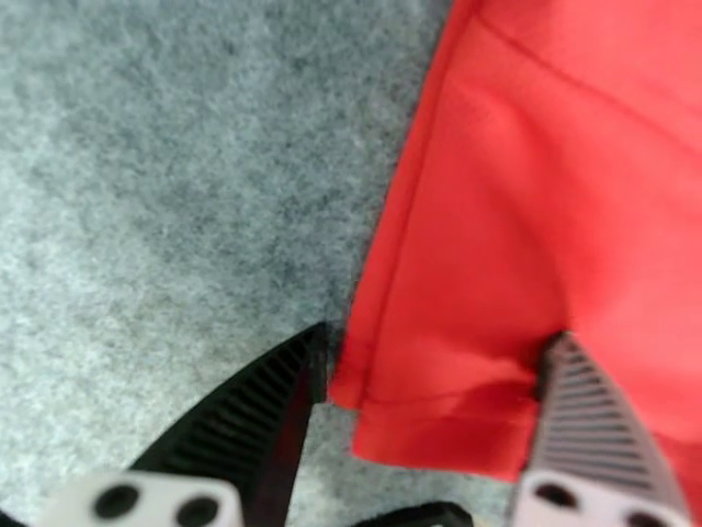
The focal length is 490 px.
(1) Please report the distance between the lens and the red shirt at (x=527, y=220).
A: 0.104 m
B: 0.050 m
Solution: A
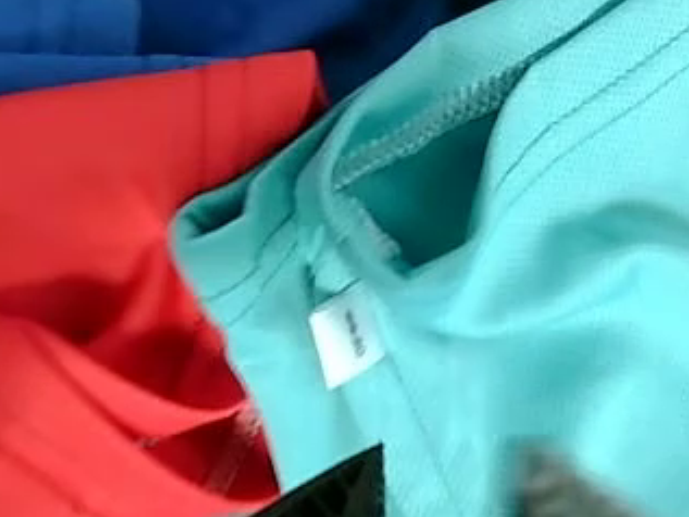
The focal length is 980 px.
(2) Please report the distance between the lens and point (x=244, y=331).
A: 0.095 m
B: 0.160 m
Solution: B
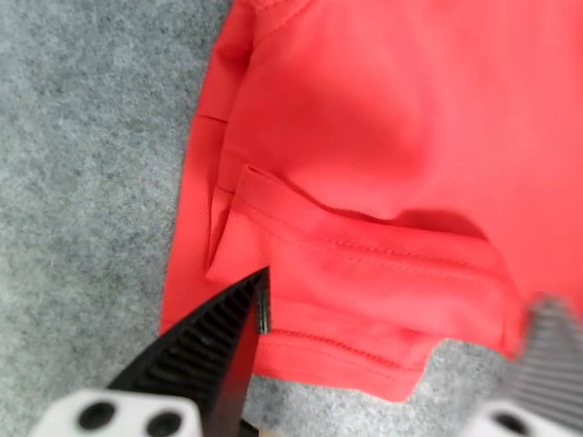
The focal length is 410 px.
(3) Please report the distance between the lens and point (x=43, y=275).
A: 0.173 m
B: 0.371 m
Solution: A
